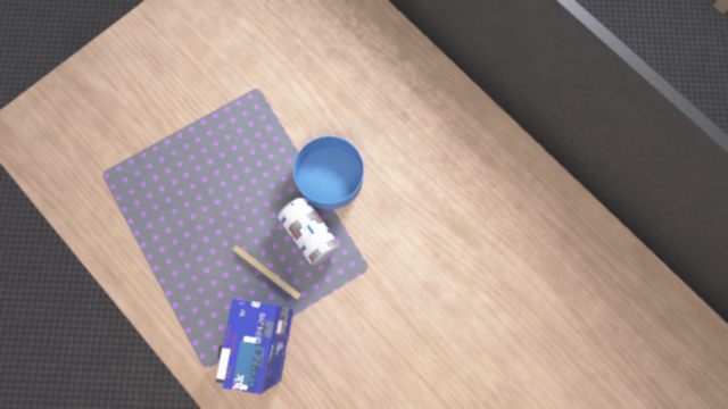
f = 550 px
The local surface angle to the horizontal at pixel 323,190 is 0 degrees.
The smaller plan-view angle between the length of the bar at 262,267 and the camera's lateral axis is 37 degrees.
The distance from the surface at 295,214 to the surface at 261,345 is 0.282 metres.
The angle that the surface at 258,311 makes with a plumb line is 90 degrees.
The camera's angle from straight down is 13 degrees.
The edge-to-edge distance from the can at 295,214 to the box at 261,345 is 0.091 metres.
